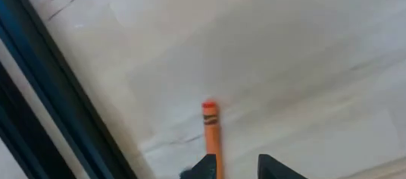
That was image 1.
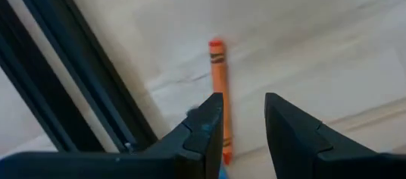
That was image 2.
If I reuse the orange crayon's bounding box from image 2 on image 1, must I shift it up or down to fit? down
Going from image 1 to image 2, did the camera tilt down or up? down
